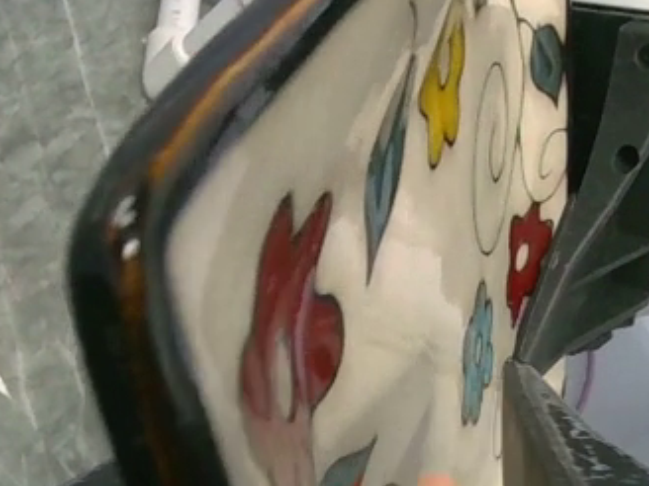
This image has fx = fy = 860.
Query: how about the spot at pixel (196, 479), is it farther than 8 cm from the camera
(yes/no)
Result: No.
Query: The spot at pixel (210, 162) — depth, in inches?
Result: Looks like 2.6 in.
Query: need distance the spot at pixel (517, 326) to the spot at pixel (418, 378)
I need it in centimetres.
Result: The distance is about 10.9 cm.
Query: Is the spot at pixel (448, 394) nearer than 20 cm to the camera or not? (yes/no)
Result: Yes.
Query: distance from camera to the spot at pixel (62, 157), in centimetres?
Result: I'd say 50.5 cm.
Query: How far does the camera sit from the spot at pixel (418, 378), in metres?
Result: Somewhere near 0.143 m.
